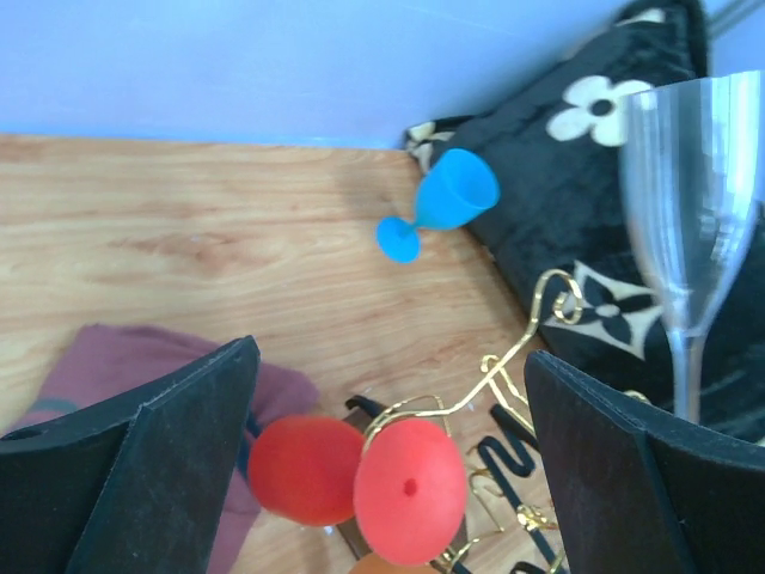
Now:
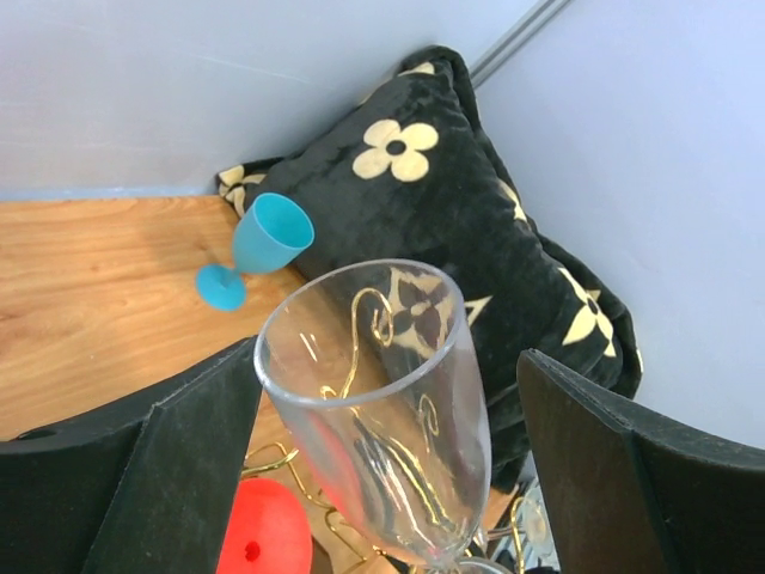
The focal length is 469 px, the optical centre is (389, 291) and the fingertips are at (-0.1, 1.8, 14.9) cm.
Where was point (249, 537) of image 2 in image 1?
[408, 474]
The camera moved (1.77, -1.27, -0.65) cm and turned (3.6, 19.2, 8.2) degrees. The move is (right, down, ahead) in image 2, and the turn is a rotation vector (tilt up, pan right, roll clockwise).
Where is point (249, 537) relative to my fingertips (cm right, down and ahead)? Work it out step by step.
Match in image 1: (408, 474)
Lens distortion: small, but the shift is too small to rely on once the turn is undone
Depth ≈ 24.8 cm
Right of the camera ≈ -7.5 cm
Down from the camera ≈ 13.2 cm
From the fingertips = (right, down, depth) - fingertips = (-7.5, 13.2, 24.8) - (-0.1, 1.8, 14.9) = (-7.4, 11.4, 9.9) cm
Would closing now pinch that exact spot? no
